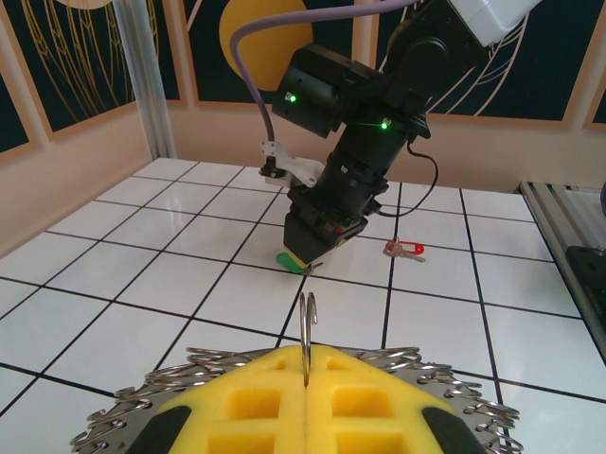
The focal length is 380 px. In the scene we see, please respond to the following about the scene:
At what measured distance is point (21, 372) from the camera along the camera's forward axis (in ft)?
1.123

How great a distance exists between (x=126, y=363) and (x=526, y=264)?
1.538ft

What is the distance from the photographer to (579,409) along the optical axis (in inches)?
11.97

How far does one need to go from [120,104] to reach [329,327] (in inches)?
23.89

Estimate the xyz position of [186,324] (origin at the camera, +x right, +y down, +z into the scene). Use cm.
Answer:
(-12.0, 10.0, 38.9)

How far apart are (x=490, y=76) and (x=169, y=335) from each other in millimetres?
602

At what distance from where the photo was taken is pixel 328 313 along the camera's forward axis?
401mm

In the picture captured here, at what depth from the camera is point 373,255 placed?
19.10 inches

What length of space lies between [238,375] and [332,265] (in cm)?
39.9

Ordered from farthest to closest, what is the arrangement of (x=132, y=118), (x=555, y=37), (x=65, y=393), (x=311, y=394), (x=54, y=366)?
(x=132, y=118) > (x=555, y=37) > (x=54, y=366) > (x=65, y=393) > (x=311, y=394)

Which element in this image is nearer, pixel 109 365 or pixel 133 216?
pixel 109 365

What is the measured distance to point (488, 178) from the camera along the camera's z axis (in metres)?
0.676

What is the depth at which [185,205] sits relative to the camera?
23.92 inches

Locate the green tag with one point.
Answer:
(287,261)

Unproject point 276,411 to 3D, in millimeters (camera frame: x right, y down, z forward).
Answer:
(-5, 36, 72)

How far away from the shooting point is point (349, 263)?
0.472m

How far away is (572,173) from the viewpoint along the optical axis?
63.3cm

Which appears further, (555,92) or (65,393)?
(555,92)
